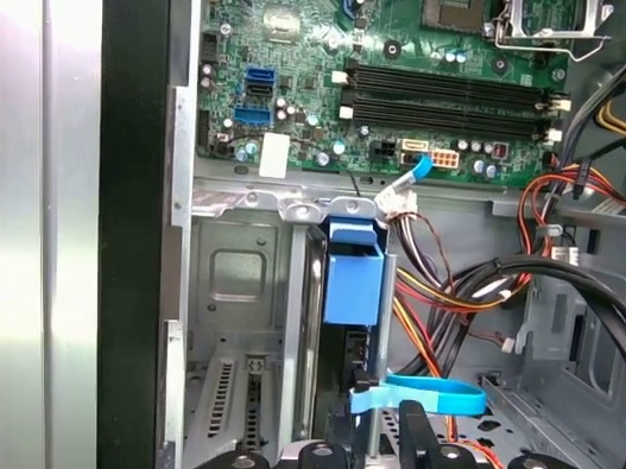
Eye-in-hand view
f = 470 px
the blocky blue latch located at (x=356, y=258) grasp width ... 2.1 centimetres
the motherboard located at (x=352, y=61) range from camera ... 28.7 centimetres
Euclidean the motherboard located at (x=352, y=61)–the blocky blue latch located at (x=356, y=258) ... 16.1 centimetres
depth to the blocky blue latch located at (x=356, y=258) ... 17.6 centimetres
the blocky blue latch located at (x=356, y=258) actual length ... 4.0 centimetres
